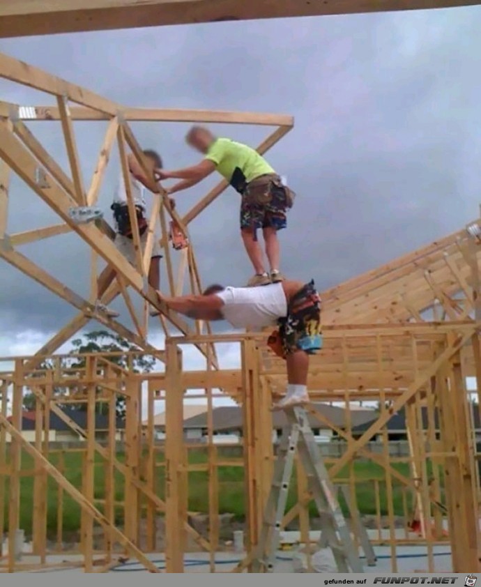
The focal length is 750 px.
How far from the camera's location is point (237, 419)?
3002 centimetres

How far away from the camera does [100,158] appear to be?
183 inches

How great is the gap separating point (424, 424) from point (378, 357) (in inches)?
612

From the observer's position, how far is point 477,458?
6805 mm

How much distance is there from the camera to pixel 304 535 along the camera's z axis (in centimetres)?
710

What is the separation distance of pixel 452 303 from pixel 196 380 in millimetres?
3492

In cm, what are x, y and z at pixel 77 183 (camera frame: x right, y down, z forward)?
(-90, -61, 414)

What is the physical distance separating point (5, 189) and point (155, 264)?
4.80 feet

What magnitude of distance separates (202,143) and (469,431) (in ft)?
12.2

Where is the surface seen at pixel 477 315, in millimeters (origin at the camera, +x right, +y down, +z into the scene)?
(1908, 177, 6020)

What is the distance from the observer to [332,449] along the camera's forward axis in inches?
721

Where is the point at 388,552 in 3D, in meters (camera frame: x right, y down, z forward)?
(2.03, 3.55, 10.23)

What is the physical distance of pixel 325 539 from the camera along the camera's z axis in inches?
201

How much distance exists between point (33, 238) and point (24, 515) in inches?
466

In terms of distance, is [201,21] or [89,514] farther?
[89,514]

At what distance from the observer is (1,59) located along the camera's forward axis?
11.6ft

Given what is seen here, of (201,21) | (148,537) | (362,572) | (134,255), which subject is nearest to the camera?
(201,21)

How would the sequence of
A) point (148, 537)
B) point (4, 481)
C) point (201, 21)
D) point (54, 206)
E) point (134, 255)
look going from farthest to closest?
point (148, 537) > point (4, 481) > point (134, 255) > point (54, 206) > point (201, 21)

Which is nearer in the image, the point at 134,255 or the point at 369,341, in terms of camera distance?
the point at 134,255

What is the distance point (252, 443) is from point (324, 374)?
284cm

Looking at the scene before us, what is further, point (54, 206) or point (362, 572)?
point (362, 572)

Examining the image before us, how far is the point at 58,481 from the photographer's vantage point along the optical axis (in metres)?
7.05

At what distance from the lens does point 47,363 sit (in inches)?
430
